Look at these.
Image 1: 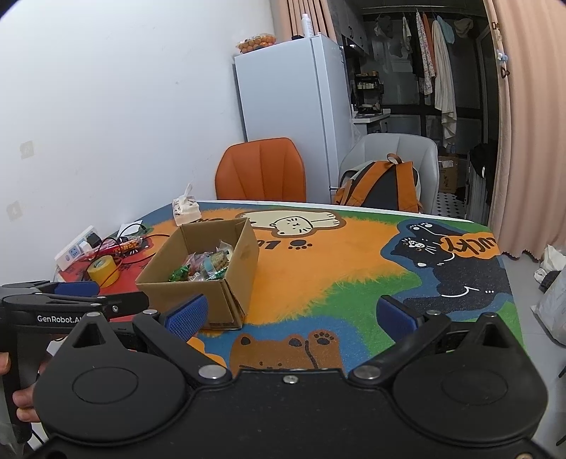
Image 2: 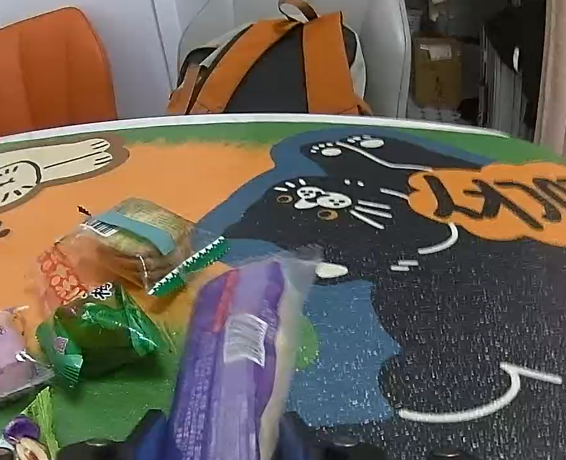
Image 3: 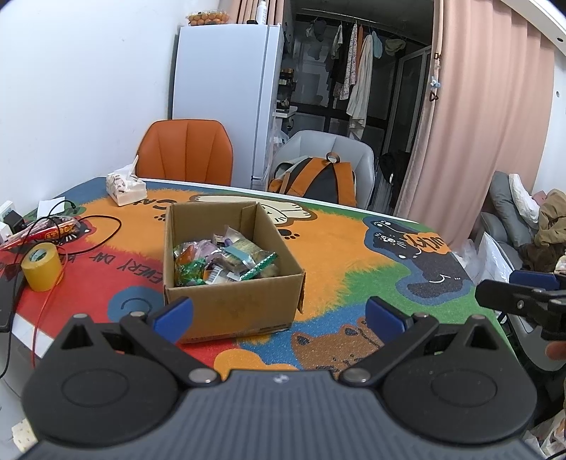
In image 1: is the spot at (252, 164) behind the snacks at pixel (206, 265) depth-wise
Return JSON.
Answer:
{"estimate": true}
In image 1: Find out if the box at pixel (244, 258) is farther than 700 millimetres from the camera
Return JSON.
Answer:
{"estimate": false}
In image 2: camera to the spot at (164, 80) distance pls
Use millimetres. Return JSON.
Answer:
{"estimate_mm": 1106}
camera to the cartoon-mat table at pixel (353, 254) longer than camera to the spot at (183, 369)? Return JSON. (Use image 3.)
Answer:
{"estimate": true}
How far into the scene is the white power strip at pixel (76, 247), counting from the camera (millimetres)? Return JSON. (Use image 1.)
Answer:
{"estimate_mm": 659}
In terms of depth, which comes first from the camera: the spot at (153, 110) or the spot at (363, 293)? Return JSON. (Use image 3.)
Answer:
{"estimate": "spot at (363, 293)"}
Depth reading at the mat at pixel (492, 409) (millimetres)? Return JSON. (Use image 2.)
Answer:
{"estimate_mm": 164}
